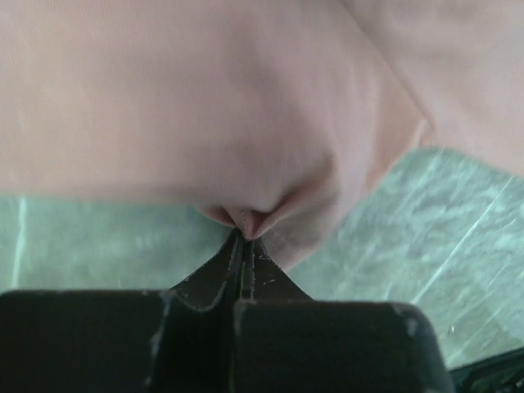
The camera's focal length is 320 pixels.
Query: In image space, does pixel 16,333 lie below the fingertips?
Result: Yes.
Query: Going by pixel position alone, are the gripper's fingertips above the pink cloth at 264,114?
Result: No.
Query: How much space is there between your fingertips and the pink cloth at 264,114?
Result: 5.6 centimeters.
